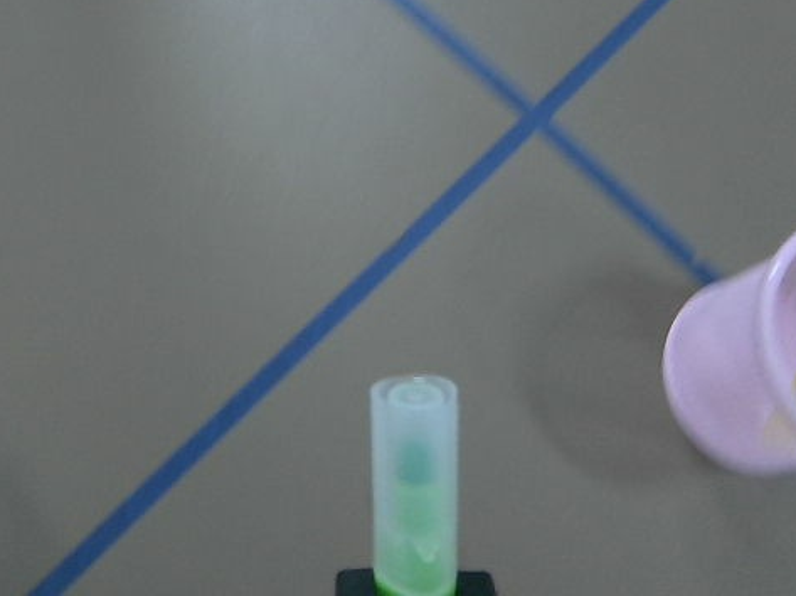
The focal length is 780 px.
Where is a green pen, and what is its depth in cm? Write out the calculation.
Pixel: (414, 409)
Edge pixels: (372, 485), (456, 485)
Apparent size = 456 - 372 = 84 px
Real size ~ 1.6 cm
Distance from the camera = focal length * real size / apparent size = 780 * 1.6 / 84 = 14.9 cm
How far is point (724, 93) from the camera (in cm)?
41.1
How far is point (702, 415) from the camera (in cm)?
34.0
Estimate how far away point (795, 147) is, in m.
0.402
